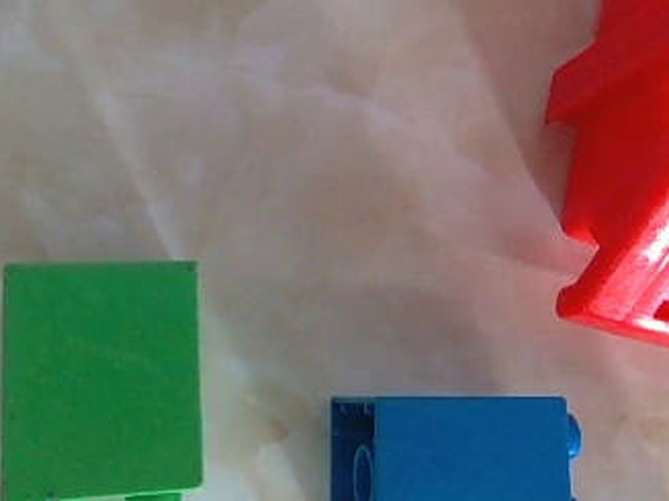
**Question:** If y increases upward from the bottom of the image, is the y of the green lego seen at [99, 381] minus the y of the blue lego seen at [455, 485] positive or negative?
**Answer:** positive

**Question:** In the camera image, which way does the gripper travel when it goes straight from the green lego seen at [99, 381] over to the blue lego seen at [455, 485]: left or right?
**Answer:** right

**Question:** After mirroring the image left-to-right, which would appear higher, the green lego seen at [99, 381] or the blue lego seen at [455, 485]?
**Answer:** the green lego

